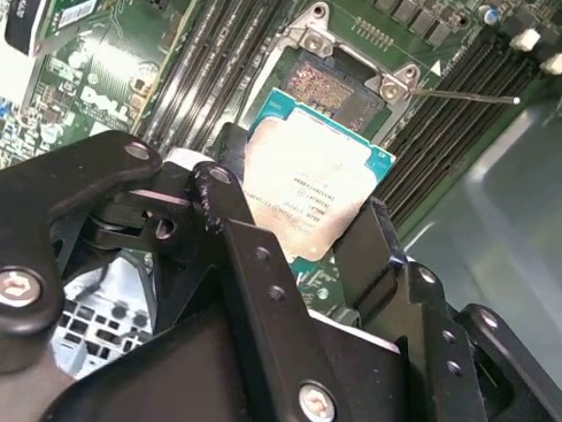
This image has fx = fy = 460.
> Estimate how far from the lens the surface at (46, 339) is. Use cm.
6.1 cm.
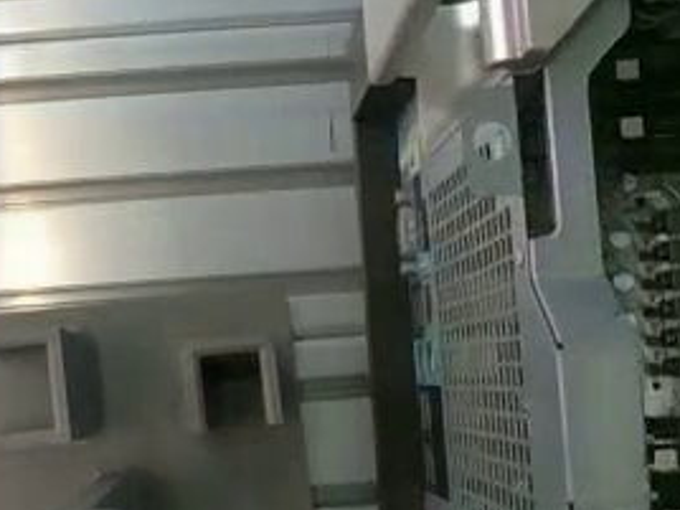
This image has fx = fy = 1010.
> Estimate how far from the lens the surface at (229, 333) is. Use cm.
36.3 cm.
